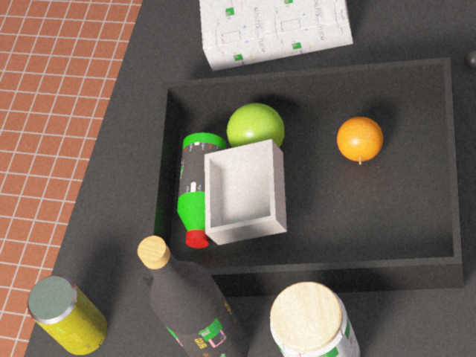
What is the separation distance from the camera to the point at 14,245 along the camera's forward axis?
241.2cm

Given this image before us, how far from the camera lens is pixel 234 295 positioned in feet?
4.460

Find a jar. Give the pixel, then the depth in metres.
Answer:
(312, 323), 1.165 metres

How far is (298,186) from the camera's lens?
4.656ft

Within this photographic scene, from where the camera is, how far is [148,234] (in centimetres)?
135.2

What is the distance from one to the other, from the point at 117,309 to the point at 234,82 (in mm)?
350

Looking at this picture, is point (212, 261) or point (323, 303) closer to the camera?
point (323, 303)

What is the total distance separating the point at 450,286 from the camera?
129.8 centimetres

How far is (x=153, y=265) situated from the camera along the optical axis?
1077 millimetres

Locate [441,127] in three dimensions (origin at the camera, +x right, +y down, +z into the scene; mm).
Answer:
(277, -69, 1413)

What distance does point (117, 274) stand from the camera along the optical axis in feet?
4.660

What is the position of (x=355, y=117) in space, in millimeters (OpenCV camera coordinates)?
(158, -81, 1389)

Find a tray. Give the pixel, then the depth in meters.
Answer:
[245,193], 1.369 meters

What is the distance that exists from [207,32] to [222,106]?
0.370 ft

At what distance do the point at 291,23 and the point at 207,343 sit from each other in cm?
50.8

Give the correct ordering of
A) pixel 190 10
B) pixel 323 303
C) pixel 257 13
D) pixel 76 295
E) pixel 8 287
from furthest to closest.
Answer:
pixel 8 287 > pixel 190 10 > pixel 257 13 > pixel 76 295 > pixel 323 303

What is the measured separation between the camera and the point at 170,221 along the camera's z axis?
4.694ft

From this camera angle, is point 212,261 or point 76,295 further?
point 212,261

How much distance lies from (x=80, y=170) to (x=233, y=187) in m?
1.153
